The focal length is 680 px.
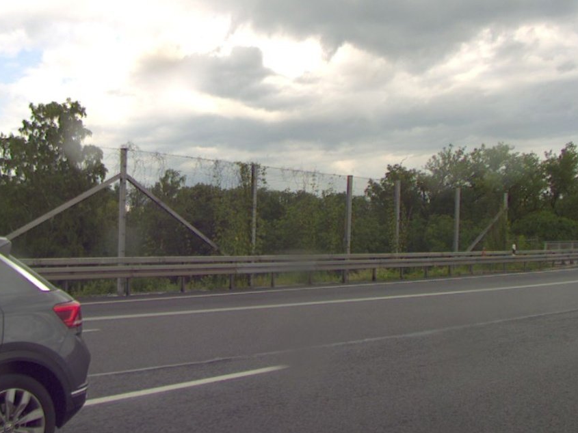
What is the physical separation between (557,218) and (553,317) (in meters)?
68.3

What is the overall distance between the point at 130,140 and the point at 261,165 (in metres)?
5.89

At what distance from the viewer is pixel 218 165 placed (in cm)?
2338

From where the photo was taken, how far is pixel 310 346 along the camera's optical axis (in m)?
9.21

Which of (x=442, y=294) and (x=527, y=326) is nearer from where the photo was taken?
(x=527, y=326)

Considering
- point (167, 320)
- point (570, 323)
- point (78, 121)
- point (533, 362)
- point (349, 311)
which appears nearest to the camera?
point (533, 362)

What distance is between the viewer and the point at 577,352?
9533mm

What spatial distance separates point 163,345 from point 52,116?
48866 mm

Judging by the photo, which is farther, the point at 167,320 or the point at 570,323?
the point at 570,323

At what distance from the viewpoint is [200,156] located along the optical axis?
2244 cm

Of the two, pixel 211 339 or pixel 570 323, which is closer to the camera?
pixel 211 339

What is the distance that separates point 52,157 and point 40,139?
1.68m

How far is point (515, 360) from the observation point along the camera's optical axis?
28.9ft

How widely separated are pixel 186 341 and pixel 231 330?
1235 millimetres

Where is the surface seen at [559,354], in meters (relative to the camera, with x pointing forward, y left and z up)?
(9.28, -3.31, -1.68)

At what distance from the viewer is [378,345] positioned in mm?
9440

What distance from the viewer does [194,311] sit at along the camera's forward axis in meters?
13.1

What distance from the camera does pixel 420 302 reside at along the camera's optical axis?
1610cm

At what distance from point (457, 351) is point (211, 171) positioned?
579 inches

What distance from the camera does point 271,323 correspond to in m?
11.5

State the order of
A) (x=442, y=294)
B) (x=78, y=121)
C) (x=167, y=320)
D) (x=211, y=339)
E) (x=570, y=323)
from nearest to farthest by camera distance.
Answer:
(x=211, y=339) < (x=167, y=320) < (x=570, y=323) < (x=442, y=294) < (x=78, y=121)

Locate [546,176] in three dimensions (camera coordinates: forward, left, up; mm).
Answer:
(83741, -28386, 4248)

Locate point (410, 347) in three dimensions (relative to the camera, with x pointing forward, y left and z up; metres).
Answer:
(9.44, -1.57, -1.69)
